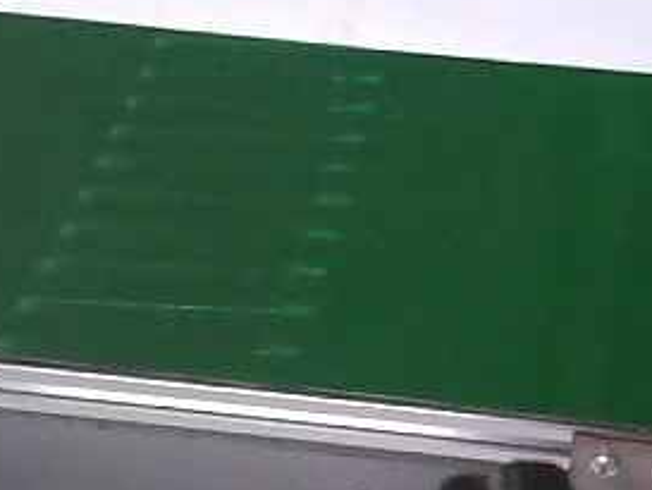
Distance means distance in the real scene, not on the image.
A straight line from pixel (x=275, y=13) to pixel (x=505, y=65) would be 6.2 inches long.
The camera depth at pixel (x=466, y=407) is 11.6 inches.
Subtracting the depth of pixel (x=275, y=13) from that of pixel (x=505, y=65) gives -5.1 inches.
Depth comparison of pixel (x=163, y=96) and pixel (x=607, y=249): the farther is pixel (x=163, y=96).
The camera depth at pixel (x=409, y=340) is 12.2 inches.
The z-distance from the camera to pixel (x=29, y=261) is 13.4 inches.
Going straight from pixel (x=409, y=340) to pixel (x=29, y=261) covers 4.3 inches.
